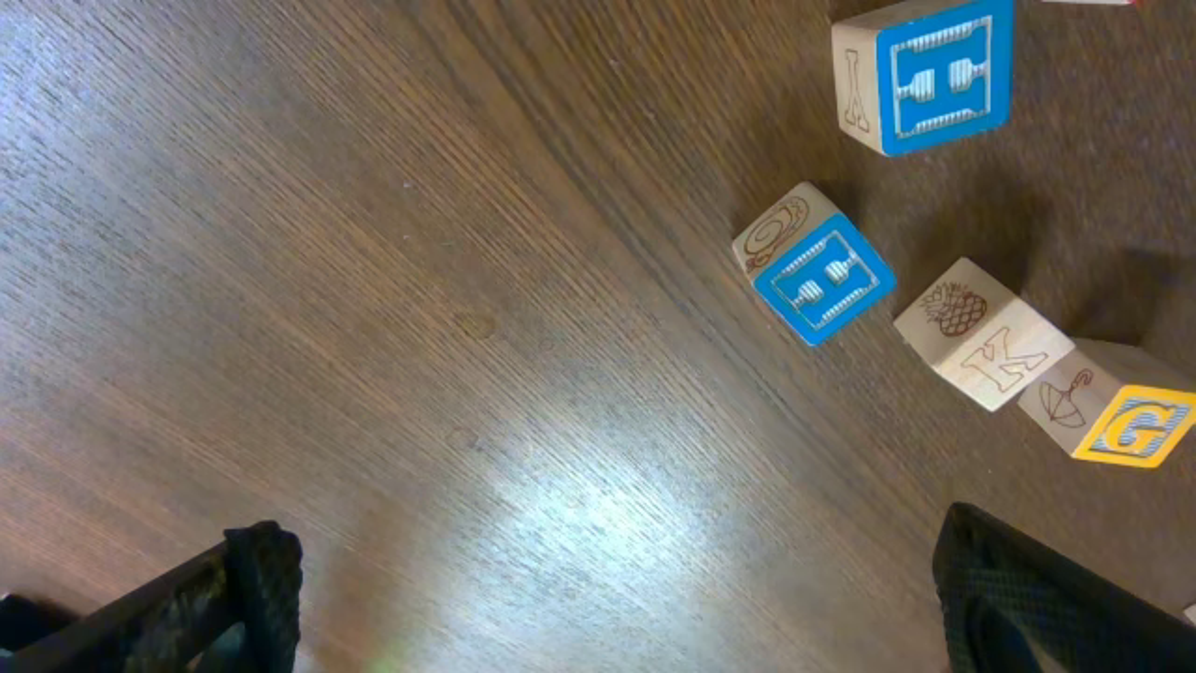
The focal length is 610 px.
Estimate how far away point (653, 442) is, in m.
0.23
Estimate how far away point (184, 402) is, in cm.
22.5
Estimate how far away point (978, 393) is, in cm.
18.5
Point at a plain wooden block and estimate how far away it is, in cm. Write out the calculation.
Position in the image: (982, 337)
Edge pixels: (947, 378), (1015, 296)
Size in pixels = sqrt((1015 - 947)**2 + (378 - 296)**2) = 107 px
Physical size ~ 2.9 cm
Depth = focal length * physical size / size in pixels = 610 * 2.9 / 107 = 16.5 cm
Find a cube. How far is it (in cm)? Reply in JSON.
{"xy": [1110, 400], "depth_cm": 18.6}
